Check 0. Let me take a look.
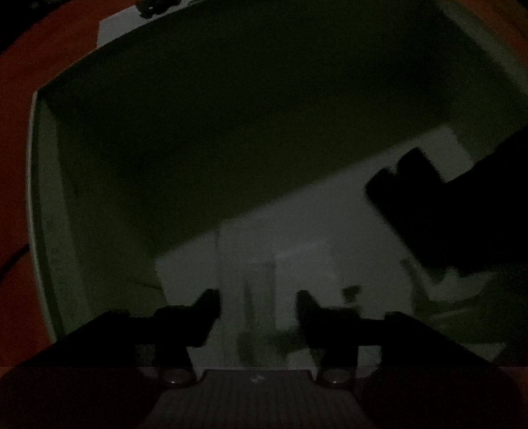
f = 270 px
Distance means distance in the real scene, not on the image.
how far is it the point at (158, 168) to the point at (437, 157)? 10.3in
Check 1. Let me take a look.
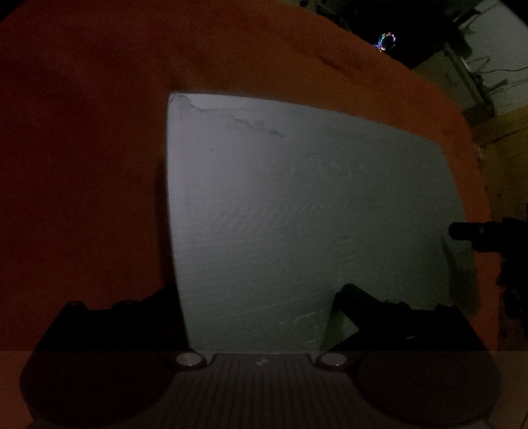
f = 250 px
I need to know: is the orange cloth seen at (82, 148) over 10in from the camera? no
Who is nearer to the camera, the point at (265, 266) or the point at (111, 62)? the point at (265, 266)
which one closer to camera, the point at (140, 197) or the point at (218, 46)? the point at (140, 197)
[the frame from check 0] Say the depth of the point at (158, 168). 8.9in
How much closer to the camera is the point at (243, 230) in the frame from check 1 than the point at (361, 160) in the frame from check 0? 3.7in
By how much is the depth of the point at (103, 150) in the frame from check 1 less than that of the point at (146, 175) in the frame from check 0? 3.2in
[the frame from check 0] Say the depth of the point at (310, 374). 2.3in
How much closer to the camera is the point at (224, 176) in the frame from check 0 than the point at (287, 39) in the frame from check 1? 2.3in
